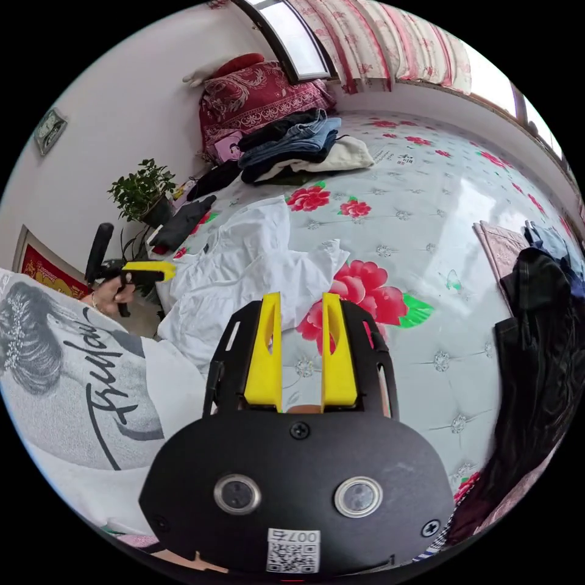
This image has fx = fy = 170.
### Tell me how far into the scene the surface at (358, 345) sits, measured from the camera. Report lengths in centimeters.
7.6 centimeters.

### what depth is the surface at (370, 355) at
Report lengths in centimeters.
7.1 centimeters.

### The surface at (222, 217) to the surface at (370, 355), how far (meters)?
0.703 meters.

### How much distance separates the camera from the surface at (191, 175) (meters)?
1.081 meters.

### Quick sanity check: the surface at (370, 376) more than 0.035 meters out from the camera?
Yes.

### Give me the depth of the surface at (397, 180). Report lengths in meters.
0.408 meters.

